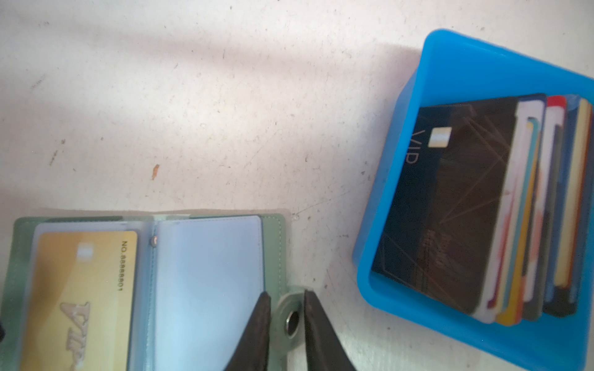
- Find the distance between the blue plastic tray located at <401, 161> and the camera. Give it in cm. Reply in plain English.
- 9.5 cm from the camera.
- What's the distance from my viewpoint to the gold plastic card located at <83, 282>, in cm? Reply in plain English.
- 11.3 cm.
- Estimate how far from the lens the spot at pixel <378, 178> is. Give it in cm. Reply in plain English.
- 12.4 cm.
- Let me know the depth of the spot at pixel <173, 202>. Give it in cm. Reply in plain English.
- Looks like 13.2 cm.
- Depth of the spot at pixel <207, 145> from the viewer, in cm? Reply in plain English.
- 13.8 cm, roughly.
